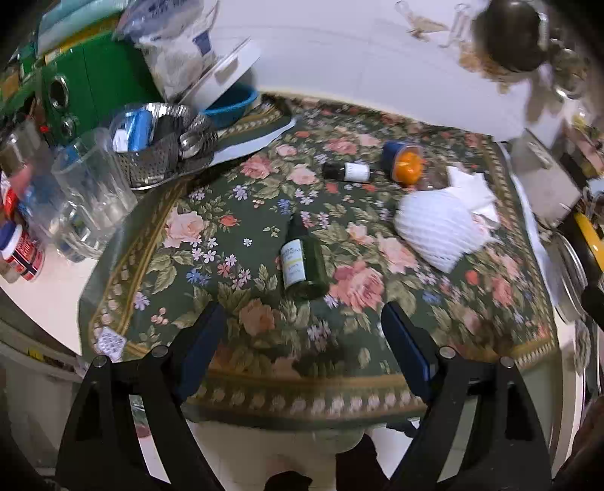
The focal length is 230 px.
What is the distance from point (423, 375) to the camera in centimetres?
6.6

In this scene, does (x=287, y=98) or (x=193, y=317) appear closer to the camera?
(x=193, y=317)

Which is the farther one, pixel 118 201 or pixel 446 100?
pixel 446 100

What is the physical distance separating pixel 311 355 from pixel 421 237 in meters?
0.18

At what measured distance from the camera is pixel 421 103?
409mm

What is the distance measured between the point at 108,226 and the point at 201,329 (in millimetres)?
213

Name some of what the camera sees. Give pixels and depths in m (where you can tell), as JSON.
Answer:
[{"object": "worktop", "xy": [57, 295]}, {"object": "metal strainer", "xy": [159, 151], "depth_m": 0.221}, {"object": "dark green bottle", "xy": [302, 261], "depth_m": 0.215}, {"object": "floral cloth", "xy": [234, 227], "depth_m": 0.261}]

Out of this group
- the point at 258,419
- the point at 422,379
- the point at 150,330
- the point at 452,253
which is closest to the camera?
the point at 422,379

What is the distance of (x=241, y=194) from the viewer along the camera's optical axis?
11.43 inches

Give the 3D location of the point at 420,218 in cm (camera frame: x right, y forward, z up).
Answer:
(13.7, 24.3, 3.1)

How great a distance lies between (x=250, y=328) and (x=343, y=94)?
19.05 inches

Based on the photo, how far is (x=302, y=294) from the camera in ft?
0.71

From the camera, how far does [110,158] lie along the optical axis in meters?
0.17

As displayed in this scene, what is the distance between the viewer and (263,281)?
0.23m

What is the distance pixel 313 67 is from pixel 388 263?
404mm

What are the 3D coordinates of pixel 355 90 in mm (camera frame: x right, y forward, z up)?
(116, 414, 337)

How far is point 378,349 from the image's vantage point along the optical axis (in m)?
0.20

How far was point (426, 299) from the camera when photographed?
0.24 meters
